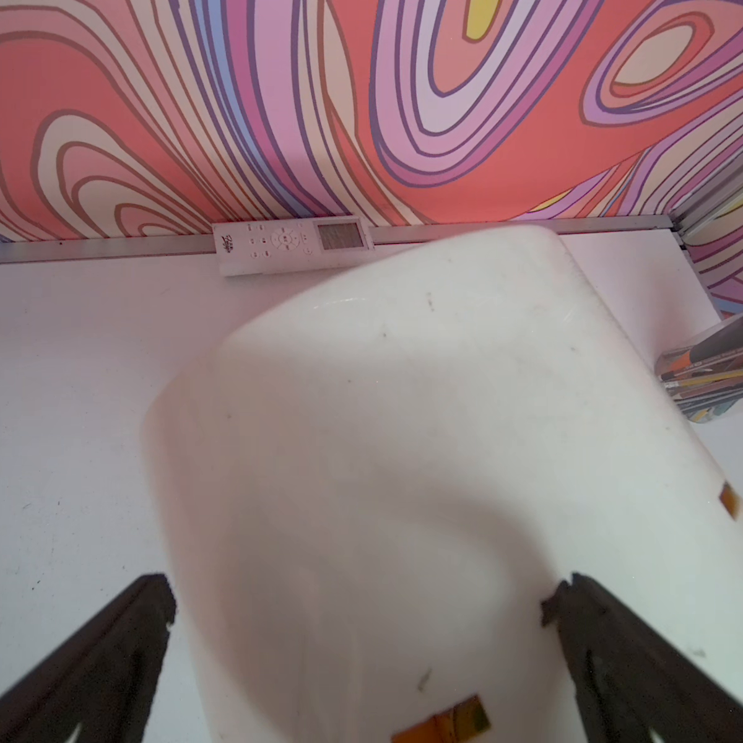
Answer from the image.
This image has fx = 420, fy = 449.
the white remote near (278,246) estimated length (metres): 0.150
